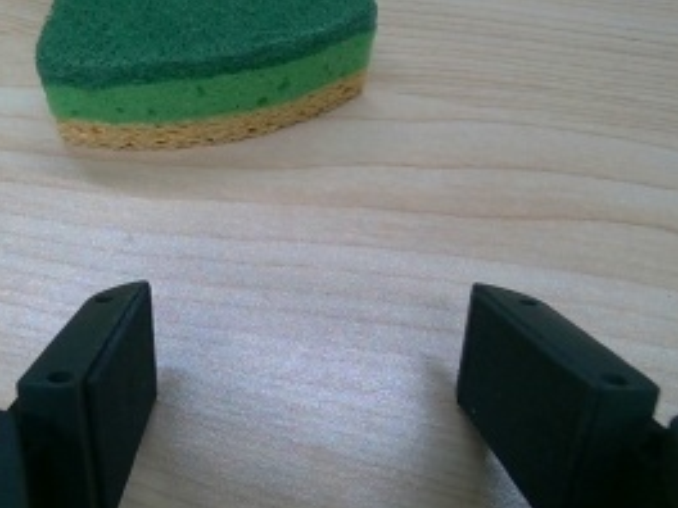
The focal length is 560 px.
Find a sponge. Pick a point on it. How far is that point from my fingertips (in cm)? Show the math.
Where the fingertips would meet: pixel (307, 348), depth ≈ 11.2 cm
Sponge: pixel (170, 73), depth ≈ 11.7 cm
Ahead = object depth - fingertip depth = 11.7 - 11.2 = 0.5 cm
Right of the fingertips ≈ -2.8 cm
Down from the fingertips ≈ -5.8 cm
Total distance = sqrt(ahead^2 + right^2 + down^2) = sqrt(0.5^2 + (-2.8)^2 + (-5.8)^2) = 6.5 cm
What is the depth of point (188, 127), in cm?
13.2
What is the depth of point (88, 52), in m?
0.116
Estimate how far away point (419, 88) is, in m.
0.152
